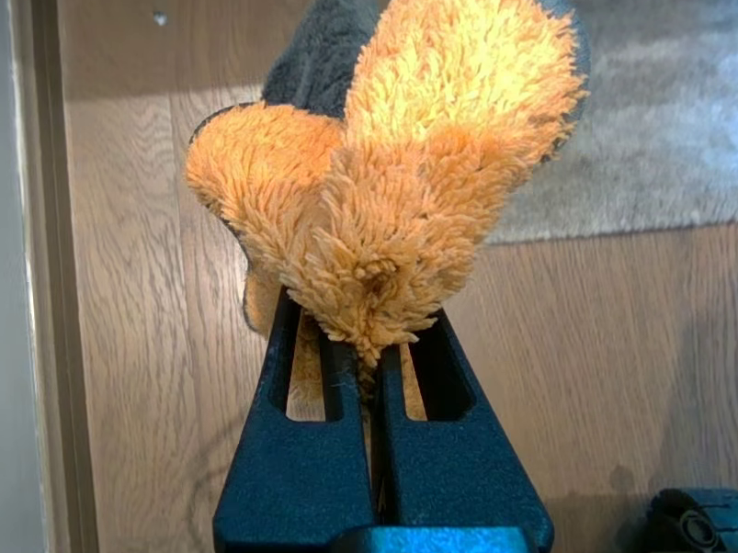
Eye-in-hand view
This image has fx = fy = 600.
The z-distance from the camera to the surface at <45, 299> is 21 inches.
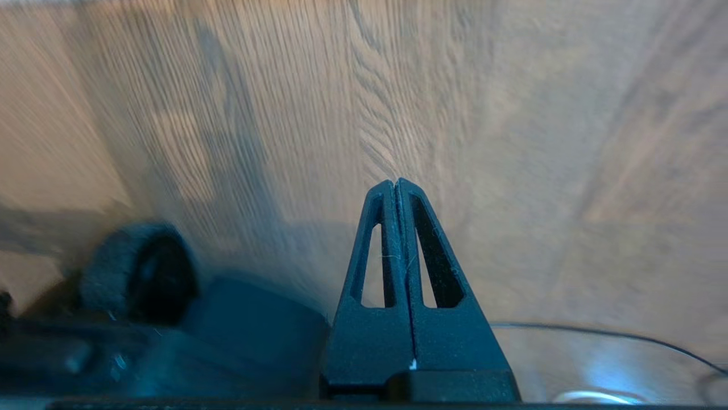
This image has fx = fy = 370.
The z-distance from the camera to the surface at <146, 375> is 13 inches.
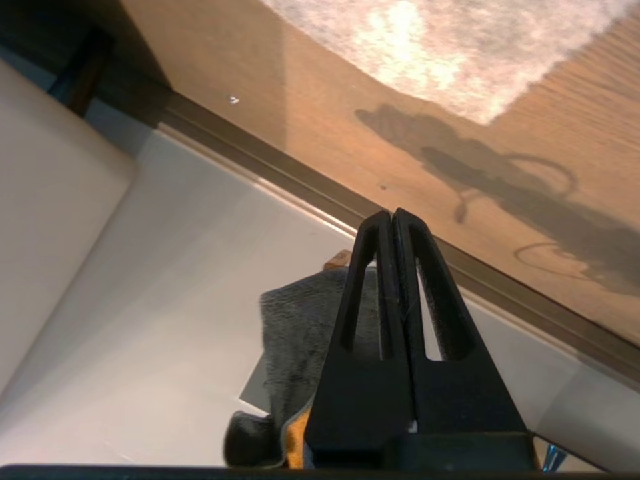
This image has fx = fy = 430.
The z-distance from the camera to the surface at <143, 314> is 28 inches.
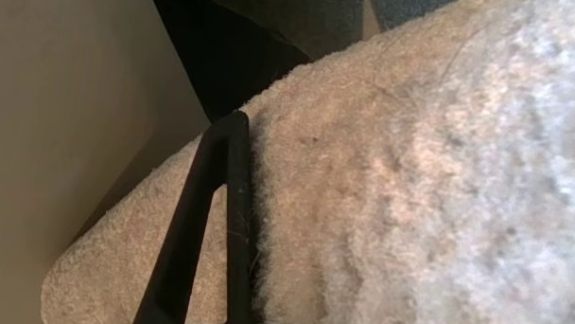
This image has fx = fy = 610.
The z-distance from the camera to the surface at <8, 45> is 8 inches.
